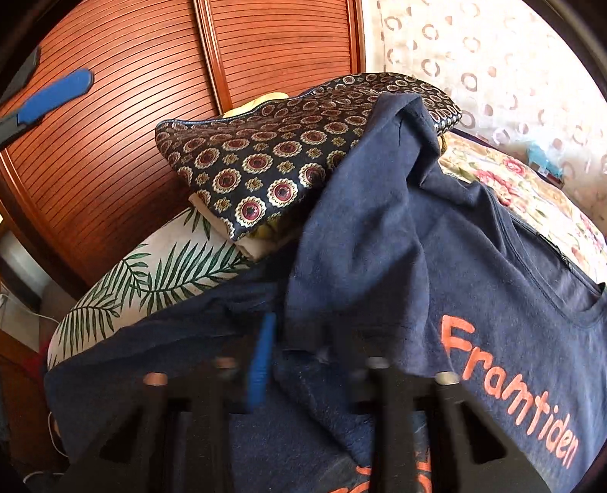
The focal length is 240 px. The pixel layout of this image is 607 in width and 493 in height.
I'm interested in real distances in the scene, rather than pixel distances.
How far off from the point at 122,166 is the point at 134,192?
90mm

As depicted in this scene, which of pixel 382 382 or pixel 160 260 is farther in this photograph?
pixel 160 260

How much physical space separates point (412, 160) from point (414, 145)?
0.040ft

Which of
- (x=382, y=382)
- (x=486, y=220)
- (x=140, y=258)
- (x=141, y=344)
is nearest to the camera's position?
(x=382, y=382)

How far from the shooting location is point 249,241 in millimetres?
171

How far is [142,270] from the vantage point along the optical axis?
172 mm

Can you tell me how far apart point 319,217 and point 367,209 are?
3.3 cm

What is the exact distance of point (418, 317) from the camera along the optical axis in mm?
109

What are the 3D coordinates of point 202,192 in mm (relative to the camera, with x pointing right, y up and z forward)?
(-65, 35, 141)

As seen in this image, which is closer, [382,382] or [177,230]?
[382,382]

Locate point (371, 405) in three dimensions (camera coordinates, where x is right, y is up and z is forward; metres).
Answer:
(0.021, -0.049, 0.059)

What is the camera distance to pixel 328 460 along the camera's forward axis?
7.4cm

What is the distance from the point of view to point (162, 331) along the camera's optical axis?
12.4 centimetres

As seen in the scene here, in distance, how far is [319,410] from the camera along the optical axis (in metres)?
0.092

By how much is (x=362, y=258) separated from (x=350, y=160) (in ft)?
0.188

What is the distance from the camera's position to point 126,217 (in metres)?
0.560

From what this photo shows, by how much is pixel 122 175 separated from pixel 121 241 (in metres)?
0.210

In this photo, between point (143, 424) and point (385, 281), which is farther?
point (385, 281)

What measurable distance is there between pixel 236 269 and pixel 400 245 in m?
0.112

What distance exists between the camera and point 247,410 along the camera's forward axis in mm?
58

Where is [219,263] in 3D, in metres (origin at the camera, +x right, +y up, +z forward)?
(-0.063, -0.013, 0.170)

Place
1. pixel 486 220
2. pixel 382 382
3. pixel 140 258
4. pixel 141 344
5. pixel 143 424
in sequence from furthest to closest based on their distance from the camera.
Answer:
1. pixel 140 258
2. pixel 486 220
3. pixel 141 344
4. pixel 382 382
5. pixel 143 424

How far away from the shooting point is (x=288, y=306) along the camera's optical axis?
0.393 feet
